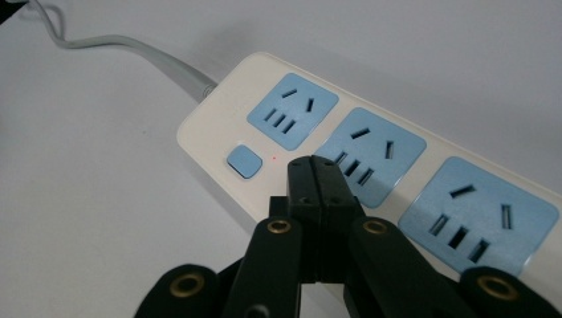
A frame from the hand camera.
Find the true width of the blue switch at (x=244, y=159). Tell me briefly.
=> 0.4 in wide.
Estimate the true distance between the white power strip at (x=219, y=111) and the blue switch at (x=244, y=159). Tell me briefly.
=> Approximately 1.4 in.
